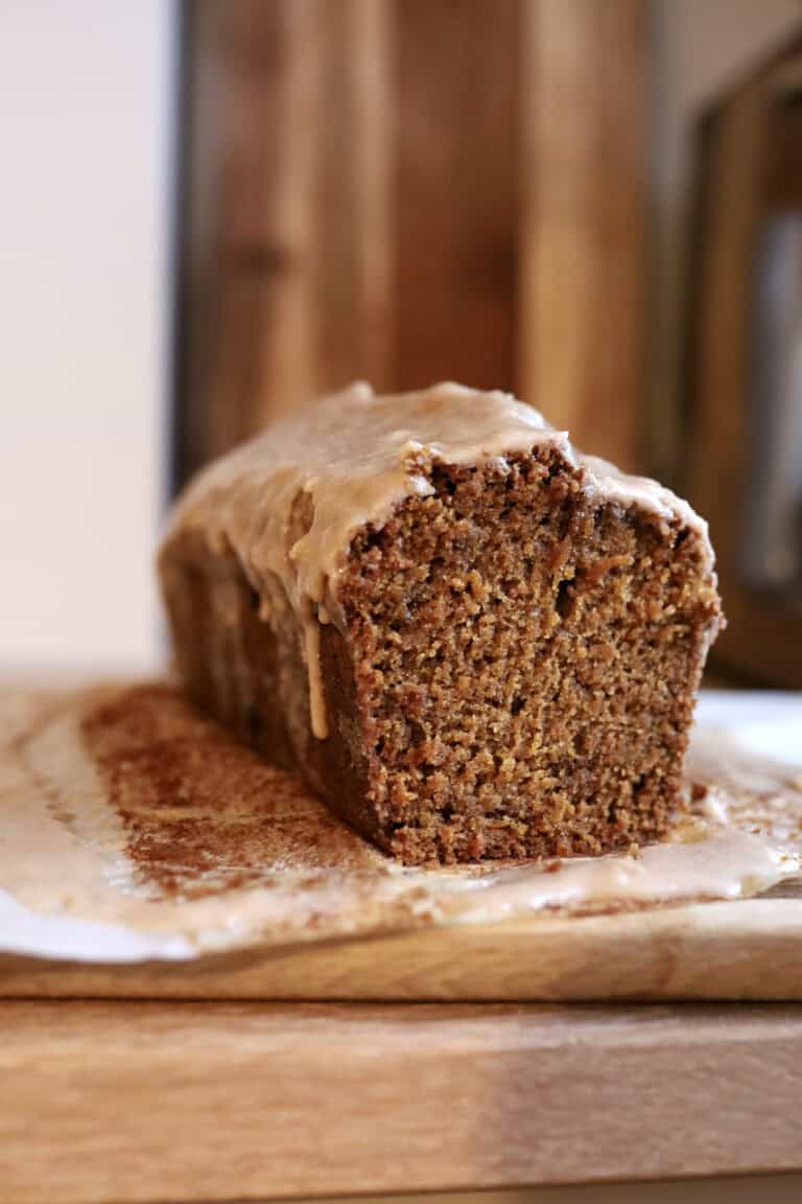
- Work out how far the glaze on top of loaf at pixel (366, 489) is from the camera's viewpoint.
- roughly 52.6 centimeters
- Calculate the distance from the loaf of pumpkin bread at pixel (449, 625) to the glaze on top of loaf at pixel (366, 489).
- roughly 4.6 centimeters
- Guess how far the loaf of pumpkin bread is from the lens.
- roughly 53.5 centimeters
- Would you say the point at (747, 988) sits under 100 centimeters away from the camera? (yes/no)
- yes
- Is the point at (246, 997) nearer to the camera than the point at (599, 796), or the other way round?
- the point at (246, 997)
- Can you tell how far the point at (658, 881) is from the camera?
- roughly 50.0 centimeters
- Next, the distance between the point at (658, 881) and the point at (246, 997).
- roughly 11.4 centimeters
